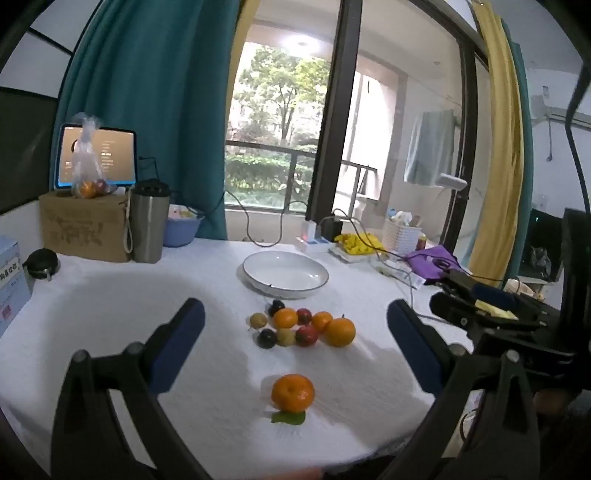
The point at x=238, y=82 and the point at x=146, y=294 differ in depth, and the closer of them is the point at x=146, y=294.
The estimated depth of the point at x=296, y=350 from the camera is 286 mm.
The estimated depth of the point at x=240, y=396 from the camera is 196 mm.
